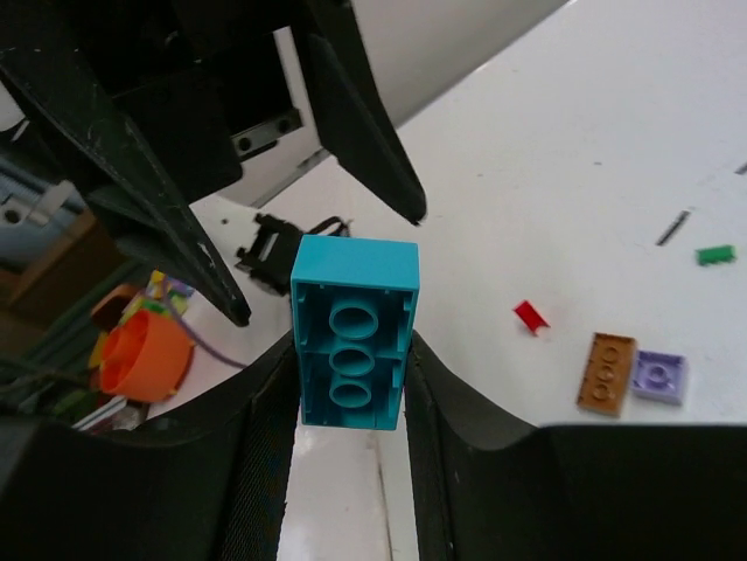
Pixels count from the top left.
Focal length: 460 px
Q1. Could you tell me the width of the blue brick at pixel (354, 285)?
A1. ~31 mm

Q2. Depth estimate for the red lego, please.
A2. ~419 mm

